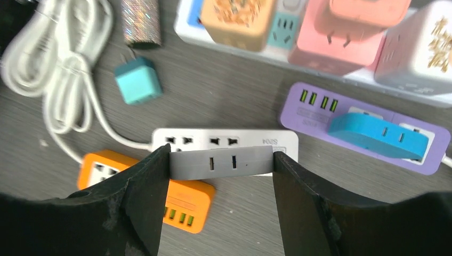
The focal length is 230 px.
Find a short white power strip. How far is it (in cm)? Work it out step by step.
Location: (187, 140)
Edge pixels: (152, 134), (298, 146)
Apparent size = √((298 − 152)² + (146 − 134)²) = 146 px
True size ≈ 15.7 cm
Depth = focal length × true size ÷ apparent size = 230 × 15.7 ÷ 146 = 24.7 cm
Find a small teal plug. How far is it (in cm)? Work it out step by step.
Location: (135, 74)
Edge pixels: (119, 87), (156, 74)
Apparent size = √((156 − 119)² + (87 − 74)²) = 39 px
True size ≈ 4.5 cm
Depth = focal length × true size ÷ apparent size = 230 × 4.5 ÷ 39 = 26.5 cm
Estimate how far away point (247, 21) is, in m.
0.181
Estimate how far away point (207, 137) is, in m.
0.249
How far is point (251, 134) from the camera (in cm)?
24.3
